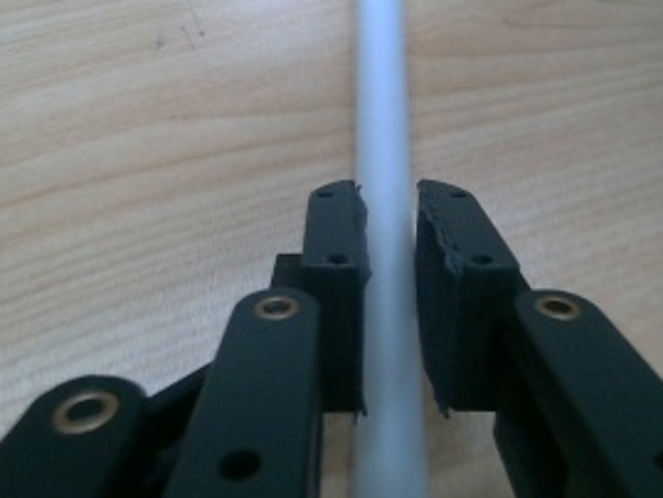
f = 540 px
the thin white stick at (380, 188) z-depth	4 inches
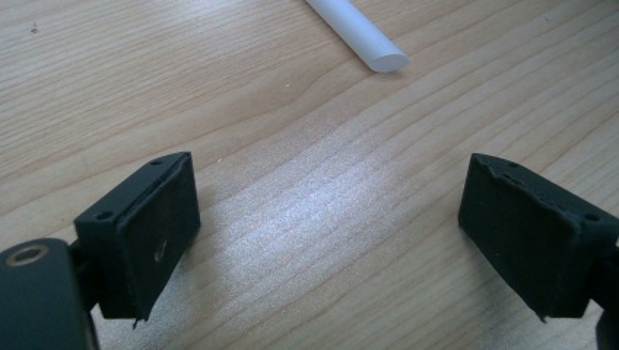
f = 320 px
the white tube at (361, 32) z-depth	5 inches
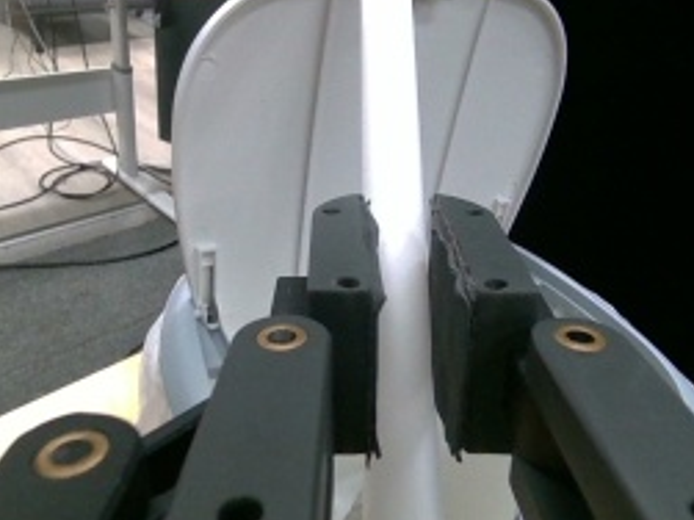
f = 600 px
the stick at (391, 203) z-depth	5 inches
